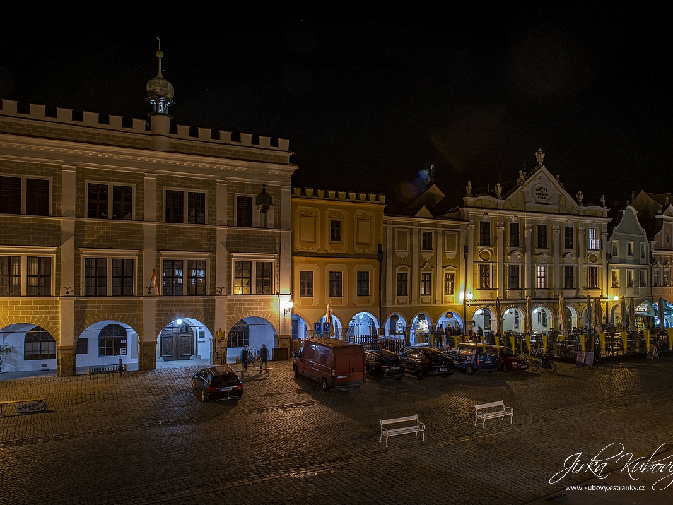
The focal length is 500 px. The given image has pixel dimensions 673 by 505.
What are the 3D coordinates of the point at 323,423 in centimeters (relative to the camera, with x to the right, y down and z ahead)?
(-44, 587, 1736)

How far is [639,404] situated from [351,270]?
18549mm

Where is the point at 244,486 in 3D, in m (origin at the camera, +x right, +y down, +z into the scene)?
(-2.21, 5.60, 12.07)

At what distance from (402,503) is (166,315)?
66.2 ft

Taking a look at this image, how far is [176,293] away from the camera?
93.3 ft

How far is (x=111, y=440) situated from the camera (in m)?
15.6

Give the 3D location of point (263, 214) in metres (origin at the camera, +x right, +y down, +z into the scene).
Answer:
(-4.39, -2.31, 30.48)

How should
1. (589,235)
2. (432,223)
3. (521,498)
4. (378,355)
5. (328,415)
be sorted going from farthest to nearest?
(589,235) > (432,223) > (378,355) > (328,415) > (521,498)

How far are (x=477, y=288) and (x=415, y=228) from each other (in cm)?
741

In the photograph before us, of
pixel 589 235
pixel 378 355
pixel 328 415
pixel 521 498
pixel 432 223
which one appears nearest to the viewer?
pixel 521 498

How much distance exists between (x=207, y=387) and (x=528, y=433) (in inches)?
468

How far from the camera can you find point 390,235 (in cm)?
3596

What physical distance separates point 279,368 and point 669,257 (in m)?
44.6

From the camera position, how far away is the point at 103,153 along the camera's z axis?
2665 centimetres

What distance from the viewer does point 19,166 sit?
25.1 metres

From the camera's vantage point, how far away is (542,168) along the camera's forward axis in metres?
42.4

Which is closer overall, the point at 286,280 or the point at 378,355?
the point at 378,355

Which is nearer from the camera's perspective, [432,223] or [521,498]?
[521,498]

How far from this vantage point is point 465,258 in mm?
39277

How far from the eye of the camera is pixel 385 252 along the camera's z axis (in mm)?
35708

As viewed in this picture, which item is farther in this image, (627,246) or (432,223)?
(627,246)

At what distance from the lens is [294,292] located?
106ft

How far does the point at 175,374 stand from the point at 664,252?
48.7m
